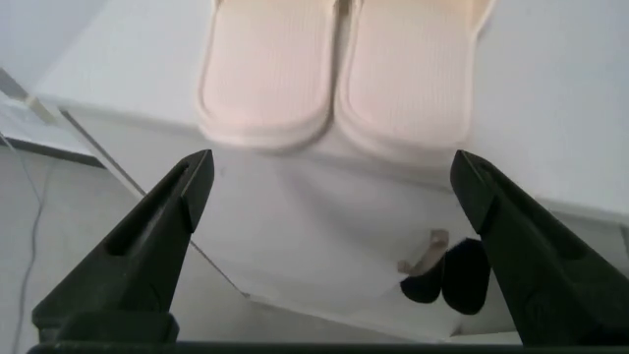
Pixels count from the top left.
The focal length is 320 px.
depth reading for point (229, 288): 0.80 m
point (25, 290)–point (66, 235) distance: 0.15 m
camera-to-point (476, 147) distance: 0.20 m
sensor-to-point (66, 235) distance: 0.85 m
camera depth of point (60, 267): 0.82 m
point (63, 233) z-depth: 0.85 m
